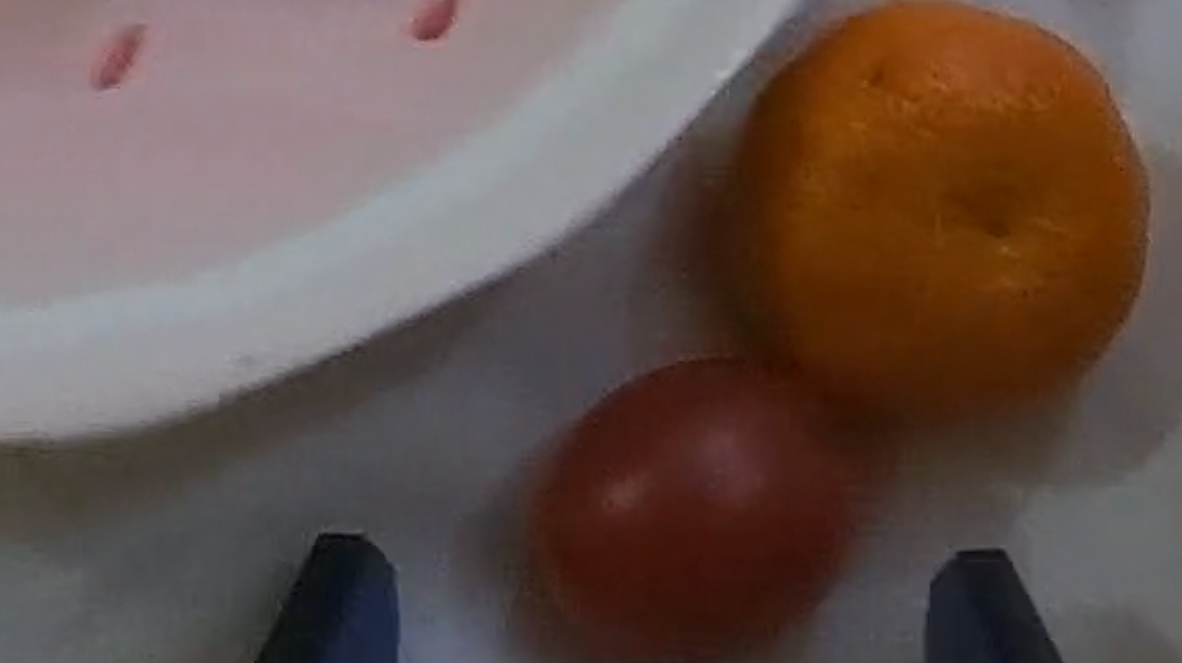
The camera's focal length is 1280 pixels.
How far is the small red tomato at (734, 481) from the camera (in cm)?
12.5
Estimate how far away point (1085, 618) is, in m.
0.132
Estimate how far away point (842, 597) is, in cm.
13.3
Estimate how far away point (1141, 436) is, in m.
0.135
